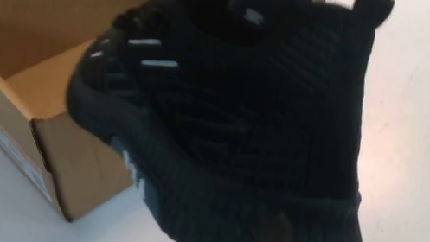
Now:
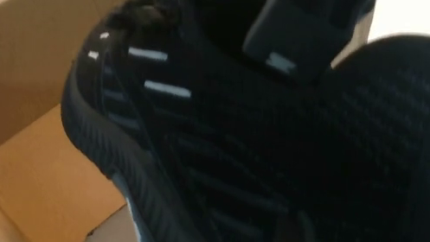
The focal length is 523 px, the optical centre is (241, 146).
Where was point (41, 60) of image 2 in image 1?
[49, 12]
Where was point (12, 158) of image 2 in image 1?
[10, 93]
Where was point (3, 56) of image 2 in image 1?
[18, 0]
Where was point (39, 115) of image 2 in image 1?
[38, 63]
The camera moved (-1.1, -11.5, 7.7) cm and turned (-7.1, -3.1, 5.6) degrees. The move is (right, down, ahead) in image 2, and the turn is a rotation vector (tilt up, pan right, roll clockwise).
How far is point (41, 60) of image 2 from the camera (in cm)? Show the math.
Match in image 1: (49, 12)
Lens distortion: small
With the camera's turn undone = (49, 12) rotated by (7.1, 3.1, -5.6) degrees = (58, -38)
Shift in y = -38 - 60 = -98 px
Pixels from centre = -38 - 146 = -184 px
Depth = (focal length · move down - pixels from centre · move ahead) / shift = (523 · (-11.5) - (-184) · 7.7) / (-98) = (-6014.5 - (-1416.8)) / (-98) = -4597.7 / (-98) = 46.9 cm
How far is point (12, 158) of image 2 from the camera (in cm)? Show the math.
Match in image 1: (10, 93)
Lens distortion: small
With the camera's turn undone = (10, 93) rotated by (7.1, 3.1, -5.6) degrees = (32, 50)
Shift in y = 50 - 158 = -108 px
Pixels from centre = 50 - 146 = -96 px
Depth = (focal length · move down - pixels from centre · move ahead) / shift = (523 · (-11.5) - (-96) · 7.7) / (-108) = (-6014.5 - (-739.2)) / (-108) = -5275.3 / (-108) = 48.8 cm
